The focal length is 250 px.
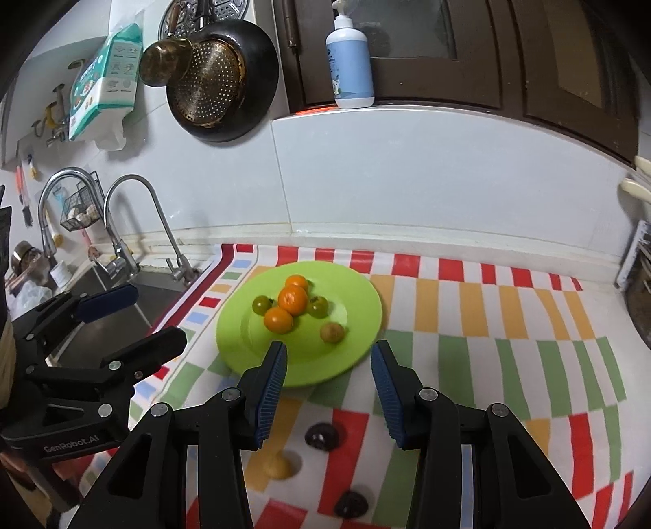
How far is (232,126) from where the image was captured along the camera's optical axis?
0.313 meters

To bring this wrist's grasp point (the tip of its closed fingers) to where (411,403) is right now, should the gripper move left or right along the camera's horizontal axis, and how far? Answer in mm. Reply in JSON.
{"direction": "right", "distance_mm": 26}

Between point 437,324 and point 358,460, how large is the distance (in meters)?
0.191

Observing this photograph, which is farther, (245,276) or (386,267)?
(245,276)

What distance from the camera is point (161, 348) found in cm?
10.6

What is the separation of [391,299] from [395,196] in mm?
155

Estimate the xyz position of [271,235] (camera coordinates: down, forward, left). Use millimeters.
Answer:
(-81, 450, 106)

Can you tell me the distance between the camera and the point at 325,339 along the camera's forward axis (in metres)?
0.277

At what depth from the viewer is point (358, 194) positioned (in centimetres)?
37.1

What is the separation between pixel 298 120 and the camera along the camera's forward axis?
0.315 m

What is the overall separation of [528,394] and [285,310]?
1.026 feet

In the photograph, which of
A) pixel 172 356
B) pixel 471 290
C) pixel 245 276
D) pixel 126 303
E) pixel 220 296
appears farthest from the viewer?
pixel 245 276

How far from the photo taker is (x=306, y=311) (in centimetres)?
33.3

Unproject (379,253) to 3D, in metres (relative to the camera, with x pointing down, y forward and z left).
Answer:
(-0.043, 0.406, -0.082)

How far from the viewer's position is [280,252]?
450 millimetres

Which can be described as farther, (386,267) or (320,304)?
(386,267)

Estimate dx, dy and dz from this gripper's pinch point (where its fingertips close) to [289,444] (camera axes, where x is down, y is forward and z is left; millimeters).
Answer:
(121, 71, 40)

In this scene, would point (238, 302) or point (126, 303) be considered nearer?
point (126, 303)

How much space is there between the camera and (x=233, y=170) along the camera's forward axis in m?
0.394

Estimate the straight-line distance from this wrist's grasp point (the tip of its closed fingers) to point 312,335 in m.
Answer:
0.177

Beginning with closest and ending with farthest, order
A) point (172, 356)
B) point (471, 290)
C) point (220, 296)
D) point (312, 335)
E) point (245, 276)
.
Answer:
point (172, 356), point (312, 335), point (471, 290), point (220, 296), point (245, 276)

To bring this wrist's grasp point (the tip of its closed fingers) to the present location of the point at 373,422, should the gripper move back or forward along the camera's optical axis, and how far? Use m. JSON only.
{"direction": "forward", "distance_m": 0.082}

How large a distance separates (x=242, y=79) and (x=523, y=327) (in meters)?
0.514

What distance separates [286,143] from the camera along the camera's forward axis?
1.127 feet

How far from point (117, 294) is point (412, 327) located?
31.1cm

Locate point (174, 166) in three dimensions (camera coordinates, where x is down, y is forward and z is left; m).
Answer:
(-0.238, 0.412, 0.325)

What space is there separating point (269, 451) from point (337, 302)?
209 millimetres
